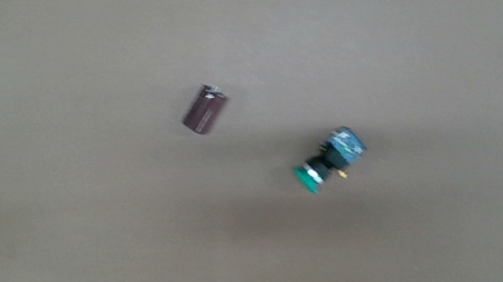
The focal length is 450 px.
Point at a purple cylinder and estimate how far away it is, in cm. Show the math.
Pixel: (205, 107)
Edges: (193, 131), (217, 89)
Size in pixels = sqrt((217 - 193)^2 + (131 - 89)^2) = 48 px
Physical size: about 5.5 cm
Distance = focal length * physical size / size in pixels = 450 * 5.5 / 48 = 51.6 cm
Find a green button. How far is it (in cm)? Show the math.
Pixel: (328, 159)
Edges: (306, 185), (357, 136)
Size in pixels = sqrt((357 - 306)^2 + (185 - 136)^2) = 71 px
Physical size: about 7.8 cm
Distance = focal length * physical size / size in pixels = 450 * 7.8 / 71 = 49.4 cm
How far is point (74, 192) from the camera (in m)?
0.557
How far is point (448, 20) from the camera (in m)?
0.493
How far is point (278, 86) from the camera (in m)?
0.519
